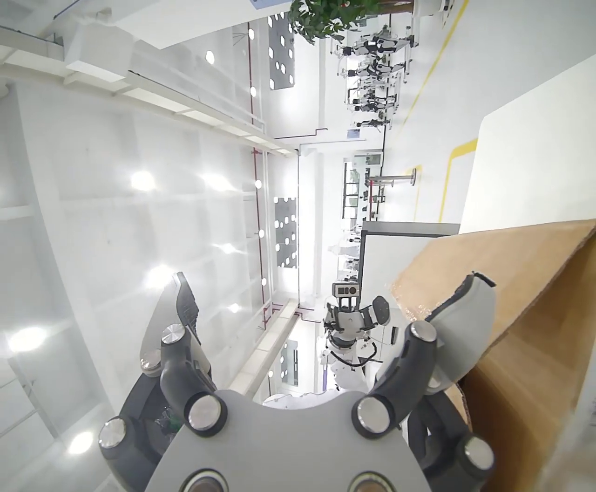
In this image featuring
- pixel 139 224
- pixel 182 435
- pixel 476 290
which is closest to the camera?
pixel 182 435

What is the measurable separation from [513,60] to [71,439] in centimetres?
566.2

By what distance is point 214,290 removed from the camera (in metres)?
4.75

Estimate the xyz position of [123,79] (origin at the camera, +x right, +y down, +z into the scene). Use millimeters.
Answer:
(-2165, -2167, 2732)

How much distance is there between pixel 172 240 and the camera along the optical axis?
3937 millimetres

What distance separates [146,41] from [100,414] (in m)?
5.10

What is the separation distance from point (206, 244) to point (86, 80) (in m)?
2.93

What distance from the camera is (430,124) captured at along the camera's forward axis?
269.7 centimetres

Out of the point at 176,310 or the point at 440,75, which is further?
the point at 440,75

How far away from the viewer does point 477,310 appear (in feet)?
0.26

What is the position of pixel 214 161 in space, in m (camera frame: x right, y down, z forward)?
(-1.618, -1.778, 4.624)

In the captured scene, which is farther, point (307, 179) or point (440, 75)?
point (307, 179)

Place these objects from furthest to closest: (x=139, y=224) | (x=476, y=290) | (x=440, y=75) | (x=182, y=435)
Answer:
(x=139, y=224), (x=440, y=75), (x=476, y=290), (x=182, y=435)

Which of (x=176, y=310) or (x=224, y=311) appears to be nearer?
(x=176, y=310)

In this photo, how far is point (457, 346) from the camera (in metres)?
0.08

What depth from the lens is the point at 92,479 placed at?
2851mm

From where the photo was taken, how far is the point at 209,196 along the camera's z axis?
4544 millimetres

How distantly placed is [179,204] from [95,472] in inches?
158.66

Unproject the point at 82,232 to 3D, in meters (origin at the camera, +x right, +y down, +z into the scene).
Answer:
(-2.690, -0.219, 2.837)

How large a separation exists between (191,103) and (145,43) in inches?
37.38

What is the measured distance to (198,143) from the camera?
4278mm

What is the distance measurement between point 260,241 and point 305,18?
4.42 metres

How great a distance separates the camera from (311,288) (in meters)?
6.17
